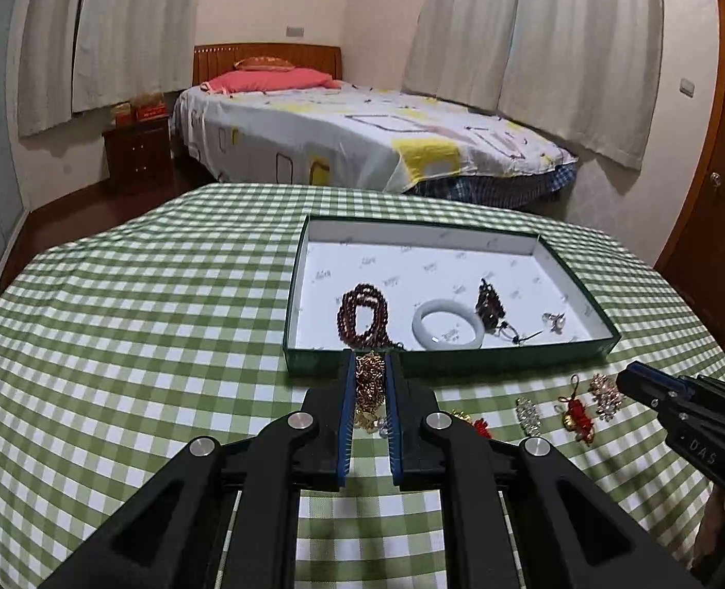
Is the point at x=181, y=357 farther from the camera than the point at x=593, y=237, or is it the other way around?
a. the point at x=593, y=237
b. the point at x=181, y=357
a. the point at x=593, y=237

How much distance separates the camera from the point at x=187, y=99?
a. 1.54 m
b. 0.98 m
a. 1.54 m

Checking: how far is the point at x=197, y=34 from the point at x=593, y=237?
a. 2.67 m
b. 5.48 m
a. 2.67 m

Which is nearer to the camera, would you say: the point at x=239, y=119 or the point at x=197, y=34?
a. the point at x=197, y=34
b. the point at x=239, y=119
b. the point at x=239, y=119

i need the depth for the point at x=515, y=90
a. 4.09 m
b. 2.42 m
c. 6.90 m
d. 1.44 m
d. 1.44 m

